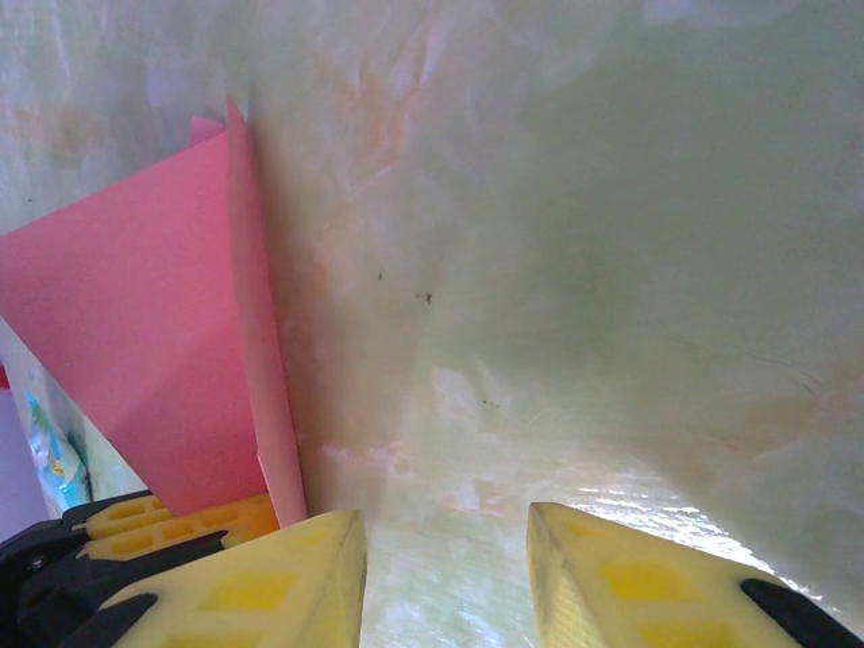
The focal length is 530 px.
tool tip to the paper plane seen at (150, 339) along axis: 7.7 centimeters
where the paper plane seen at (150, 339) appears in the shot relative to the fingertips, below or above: Above
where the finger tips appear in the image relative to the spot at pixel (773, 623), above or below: Above
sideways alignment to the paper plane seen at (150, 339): Left: 9.1 centimeters
